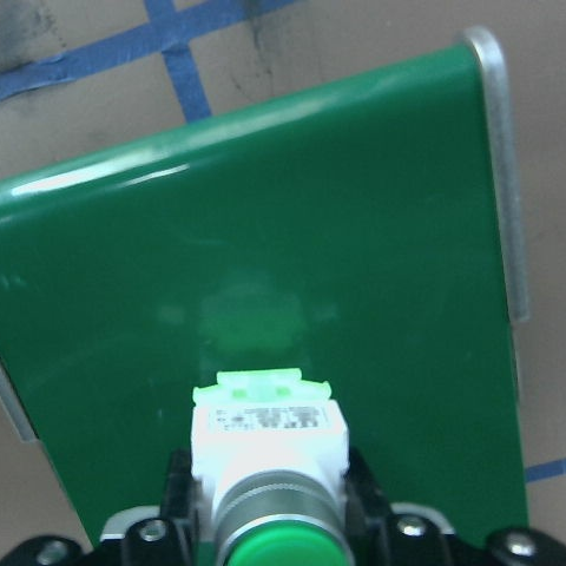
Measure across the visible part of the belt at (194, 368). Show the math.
Actual size: about 15.9 cm
Edges: (13, 422), (524, 270)
Size in the image = sqrt((524 - 13)^2 + (422 - 270)^2) = 533 px
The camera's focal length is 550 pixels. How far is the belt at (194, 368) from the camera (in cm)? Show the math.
Distance from the camera = focal length * actual size / size in the image = 550 * 15.9 / 533 = 16.4 cm
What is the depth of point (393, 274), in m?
0.156
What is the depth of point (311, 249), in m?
0.153
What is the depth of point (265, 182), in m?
0.147
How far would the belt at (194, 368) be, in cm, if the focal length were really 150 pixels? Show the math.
Distance from the camera = focal length * actual size / size in the image = 150 * 15.9 / 533 = 4.5 cm
